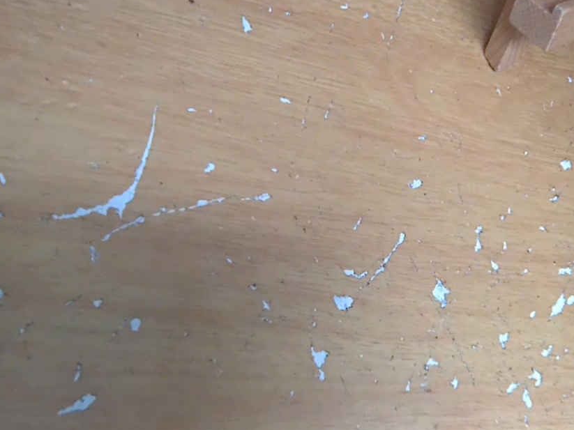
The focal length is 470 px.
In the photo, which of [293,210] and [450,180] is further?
[450,180]

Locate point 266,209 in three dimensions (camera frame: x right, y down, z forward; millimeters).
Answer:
(-7, -1, 212)

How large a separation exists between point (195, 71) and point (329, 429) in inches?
6.18

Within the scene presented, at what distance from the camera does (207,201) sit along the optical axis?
0.208 m

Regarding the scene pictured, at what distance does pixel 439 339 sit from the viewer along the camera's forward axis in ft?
0.693

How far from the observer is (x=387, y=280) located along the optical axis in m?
0.214

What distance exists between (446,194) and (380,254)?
50 mm

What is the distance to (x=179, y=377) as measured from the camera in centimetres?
18.6

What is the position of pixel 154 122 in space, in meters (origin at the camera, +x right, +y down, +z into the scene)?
(-0.052, -0.035, 0.214)

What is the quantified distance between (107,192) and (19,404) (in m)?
0.077

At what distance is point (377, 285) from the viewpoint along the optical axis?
0.698ft

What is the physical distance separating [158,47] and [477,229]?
17.0 cm

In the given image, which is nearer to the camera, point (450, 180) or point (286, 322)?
point (286, 322)

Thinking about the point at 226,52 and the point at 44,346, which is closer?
the point at 44,346

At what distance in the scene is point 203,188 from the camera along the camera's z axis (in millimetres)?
209

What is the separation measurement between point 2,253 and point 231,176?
0.282 feet

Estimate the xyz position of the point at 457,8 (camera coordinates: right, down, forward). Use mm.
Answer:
(101, -112, 270)

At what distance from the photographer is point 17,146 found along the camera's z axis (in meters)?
0.200

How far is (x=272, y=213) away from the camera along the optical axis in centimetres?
21.2

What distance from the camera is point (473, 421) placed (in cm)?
20.3

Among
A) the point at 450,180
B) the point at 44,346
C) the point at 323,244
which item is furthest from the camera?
the point at 450,180

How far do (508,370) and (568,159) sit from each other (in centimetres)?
12.7

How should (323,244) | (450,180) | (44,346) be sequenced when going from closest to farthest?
(44,346) → (323,244) → (450,180)
